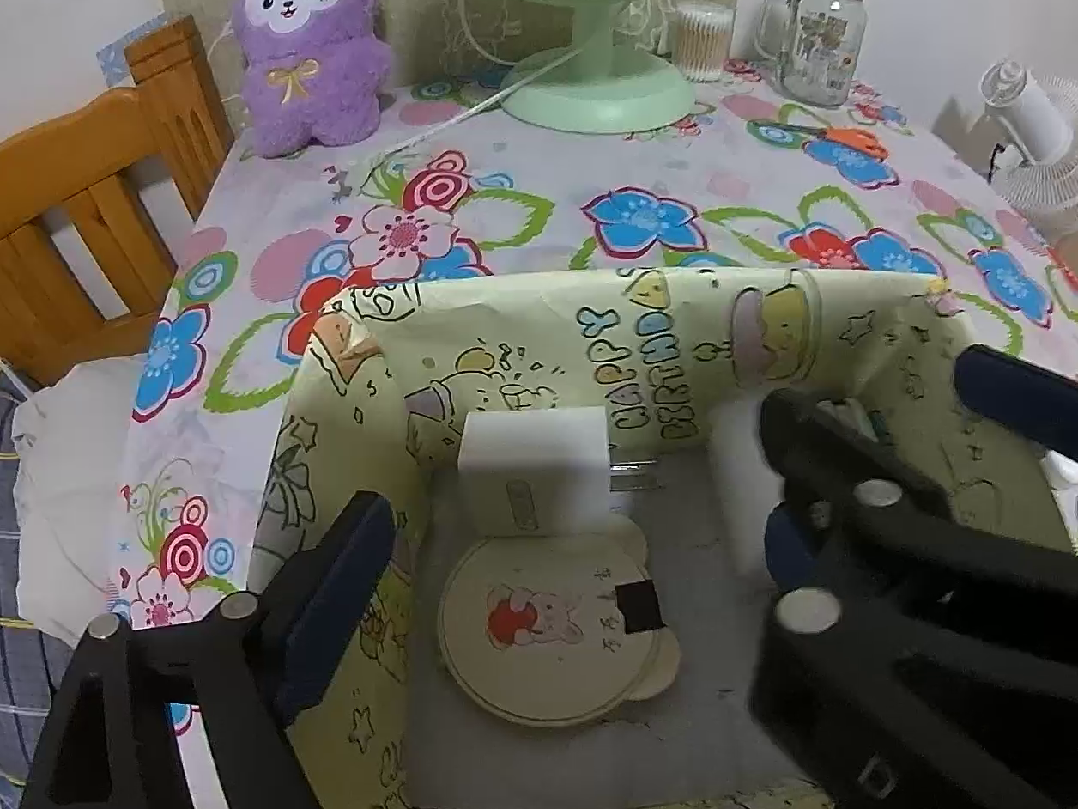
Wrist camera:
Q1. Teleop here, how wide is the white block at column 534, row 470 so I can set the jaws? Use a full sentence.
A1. In reality, the white block at column 534, row 470 is 0.044 metres wide.

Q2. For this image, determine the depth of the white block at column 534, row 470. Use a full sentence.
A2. In camera coordinates, the white block at column 534, row 470 has a depth of 0.149 metres.

